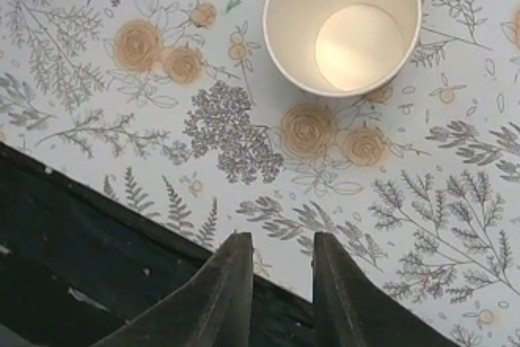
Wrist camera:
Tell me how far the end effector's fingertips are from the takeout coffee cup at (343, 7).
0.308 meters
